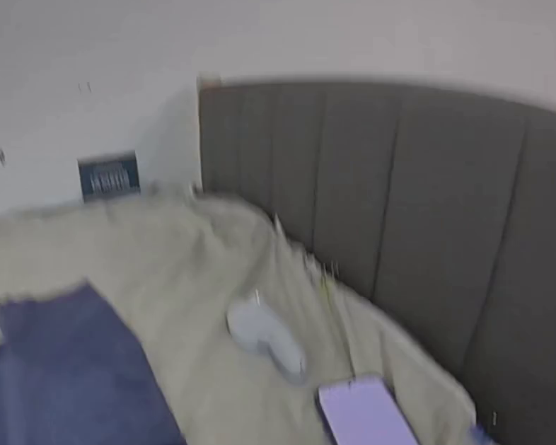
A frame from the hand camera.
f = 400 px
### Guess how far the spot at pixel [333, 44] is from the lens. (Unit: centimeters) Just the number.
140.4

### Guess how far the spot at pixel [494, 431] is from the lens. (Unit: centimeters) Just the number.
33.5

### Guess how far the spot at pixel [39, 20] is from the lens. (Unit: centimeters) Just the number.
94.7

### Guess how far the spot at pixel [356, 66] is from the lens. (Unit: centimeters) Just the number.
147.0

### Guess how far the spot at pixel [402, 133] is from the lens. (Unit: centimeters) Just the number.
46.5

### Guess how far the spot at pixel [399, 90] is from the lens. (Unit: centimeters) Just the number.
46.6

